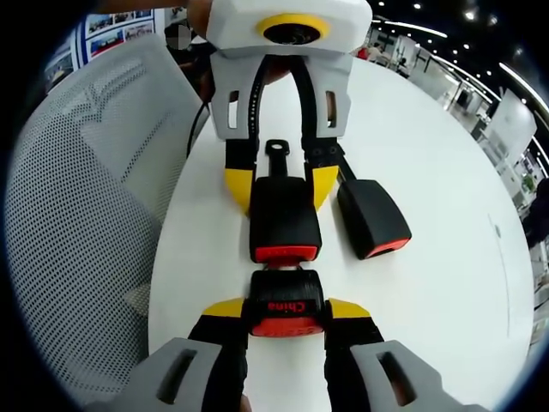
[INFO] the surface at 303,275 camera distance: 12cm
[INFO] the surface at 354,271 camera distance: 14cm
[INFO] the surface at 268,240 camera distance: 13cm
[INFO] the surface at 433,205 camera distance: 19cm
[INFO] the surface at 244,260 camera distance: 15cm
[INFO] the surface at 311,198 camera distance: 16cm
